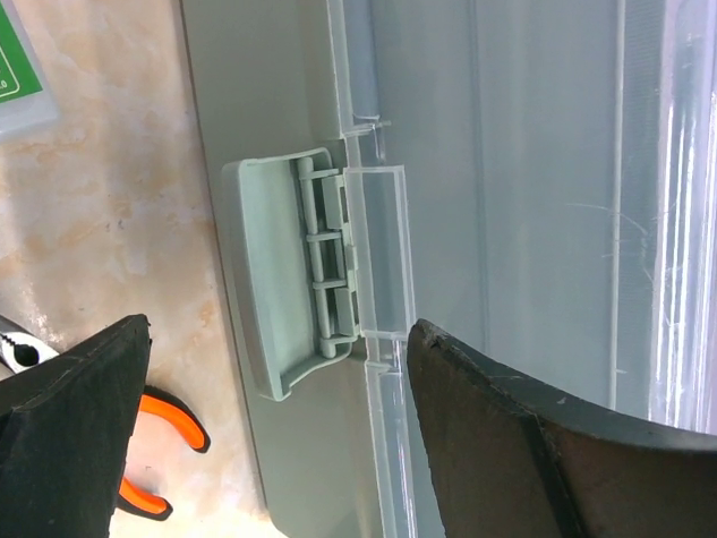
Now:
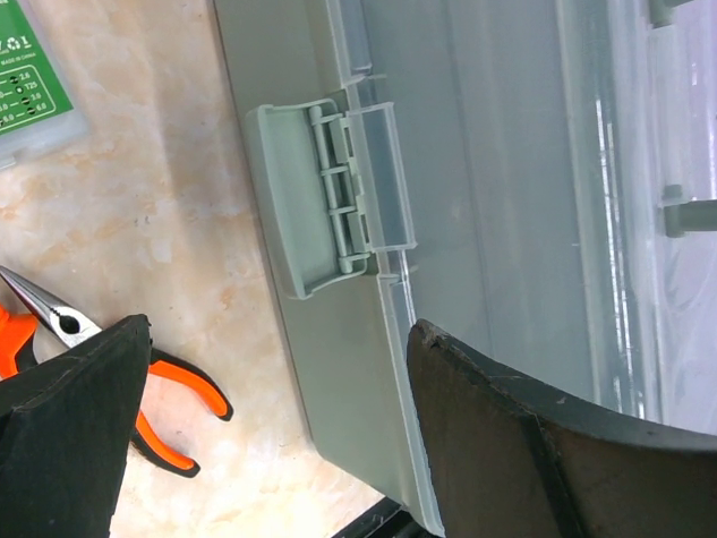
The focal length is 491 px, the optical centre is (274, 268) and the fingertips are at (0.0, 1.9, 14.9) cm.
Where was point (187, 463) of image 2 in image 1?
[158, 506]
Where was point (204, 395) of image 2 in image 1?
[177, 425]
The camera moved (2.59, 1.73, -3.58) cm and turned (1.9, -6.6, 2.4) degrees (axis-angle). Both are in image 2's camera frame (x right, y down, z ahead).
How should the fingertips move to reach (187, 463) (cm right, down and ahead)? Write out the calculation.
Same point in image 1: (158, 506)
Lens distortion: small
With the camera's turn undone = (158, 506) rotated by (-1.9, 6.6, -2.4) degrees = (225, 525)
Disparity in y = 525 - 463 = 62 px
Pixels from centre = 525 - 268 = 257 px
Depth = (focal length · move down - pixels from centre · move ahead) / disparity = (491 · 1.73 - 257 · (-3.58)) / 62 = (849.43 - (-920.06)) / 62 = 1769.49 / 62 = 28.5 cm
Right of the camera = (x - centre x) · depth / focal length = (187 - 274) · 28.5 / 491 = -5.0 cm
Down from the camera = (y - centre y) · depth / focal length = (463 - 268) · 28.5 / 491 = 11.3 cm
Offset = (right, down, depth) - fingertips = (-5.0, 11.3, 28.5) - (0.0, 1.9, 14.9) = (-5.0, 9.4, 13.6) cm
Would closing now pinch that exact spot? no
